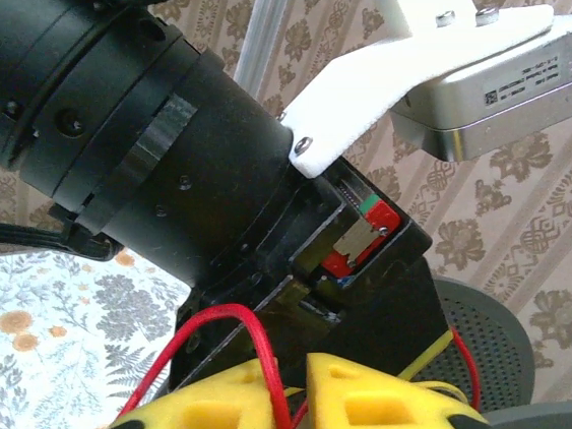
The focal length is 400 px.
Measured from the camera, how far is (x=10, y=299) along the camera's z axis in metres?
0.560

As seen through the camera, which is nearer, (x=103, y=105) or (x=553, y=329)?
(x=103, y=105)

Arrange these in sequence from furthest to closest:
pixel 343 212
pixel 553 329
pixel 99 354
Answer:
1. pixel 99 354
2. pixel 553 329
3. pixel 343 212

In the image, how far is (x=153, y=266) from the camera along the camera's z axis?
71.6 cm

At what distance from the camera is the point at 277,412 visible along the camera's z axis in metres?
0.072

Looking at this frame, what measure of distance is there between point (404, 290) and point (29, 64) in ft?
0.332

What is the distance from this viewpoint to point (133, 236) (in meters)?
0.101

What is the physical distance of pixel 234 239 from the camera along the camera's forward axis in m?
0.102

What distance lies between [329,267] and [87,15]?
0.254ft

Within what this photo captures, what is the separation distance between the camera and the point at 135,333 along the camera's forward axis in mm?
580

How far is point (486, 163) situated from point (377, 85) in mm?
458

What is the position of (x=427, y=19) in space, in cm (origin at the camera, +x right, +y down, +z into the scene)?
(4.3, -5.9, 11.9)

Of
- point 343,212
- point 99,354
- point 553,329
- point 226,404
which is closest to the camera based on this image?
point 226,404

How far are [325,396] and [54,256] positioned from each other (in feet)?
2.314

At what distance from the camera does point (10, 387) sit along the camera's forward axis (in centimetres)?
45.8

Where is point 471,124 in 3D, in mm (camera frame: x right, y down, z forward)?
(48, -23, 102)

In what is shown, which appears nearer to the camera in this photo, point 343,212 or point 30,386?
point 343,212

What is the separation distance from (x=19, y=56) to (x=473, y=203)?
0.526 m

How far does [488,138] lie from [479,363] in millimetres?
109

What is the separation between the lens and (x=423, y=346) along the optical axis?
11.8cm

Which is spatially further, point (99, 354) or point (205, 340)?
point (99, 354)

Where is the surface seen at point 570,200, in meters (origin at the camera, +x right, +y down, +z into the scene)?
(0.316, -0.015, 0.432)

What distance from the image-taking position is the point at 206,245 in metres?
0.102
